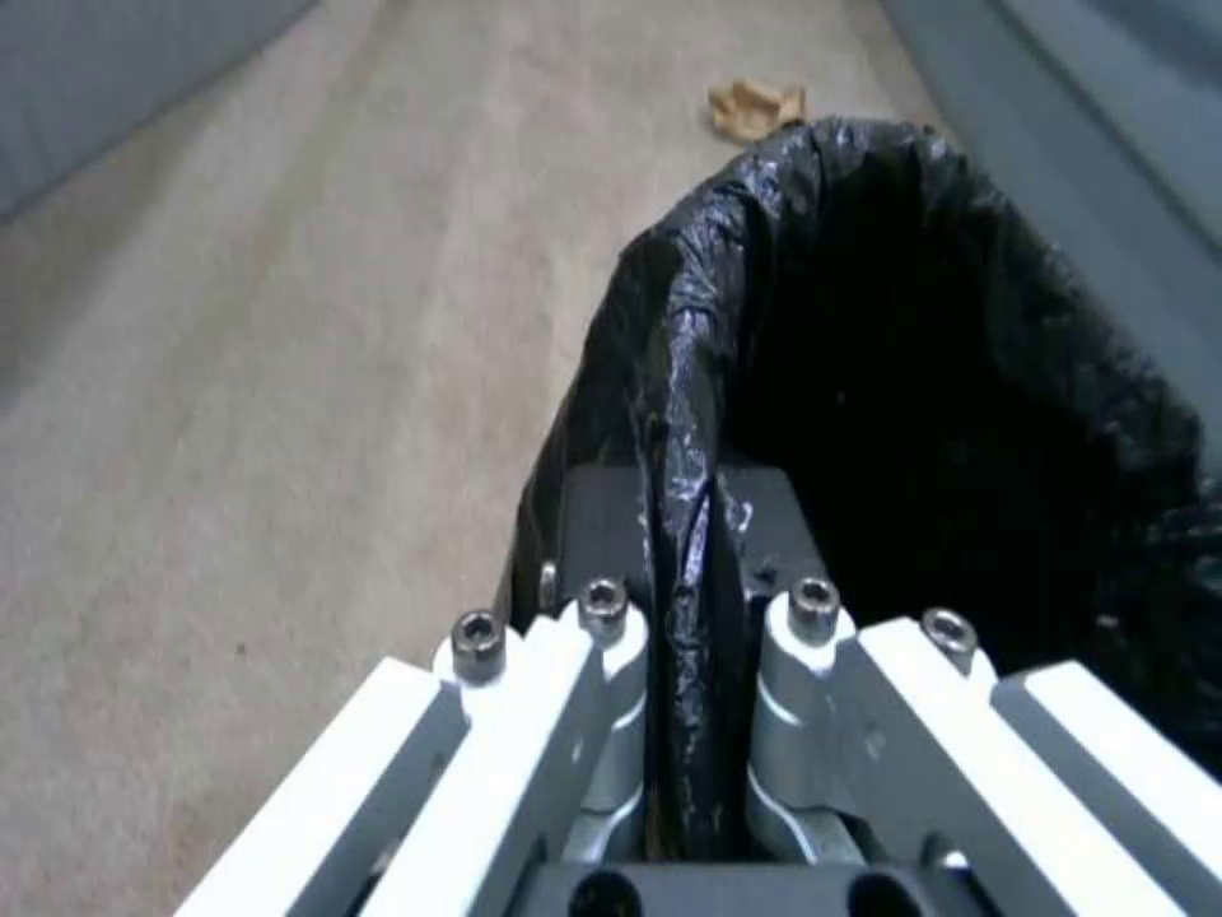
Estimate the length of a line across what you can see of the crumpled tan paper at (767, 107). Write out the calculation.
Actual span ≈ 15.6 cm
Opposite edges: (709, 117), (805, 101)
Apparent span = √((805 - 709)² + (117 - 101)²) = 97 px
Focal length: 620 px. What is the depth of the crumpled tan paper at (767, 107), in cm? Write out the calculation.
Distance from the camera = focal length × actual span / apparent span = 620 × 15.6 / 97 = 99.7 cm
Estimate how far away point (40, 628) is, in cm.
41.7
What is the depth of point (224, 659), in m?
0.433
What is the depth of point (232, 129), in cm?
77.0
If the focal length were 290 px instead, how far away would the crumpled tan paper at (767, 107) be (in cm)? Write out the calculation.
Distance from the camera = focal length × actual span / apparent span = 290 × 15.6 / 97 = 46.6 cm
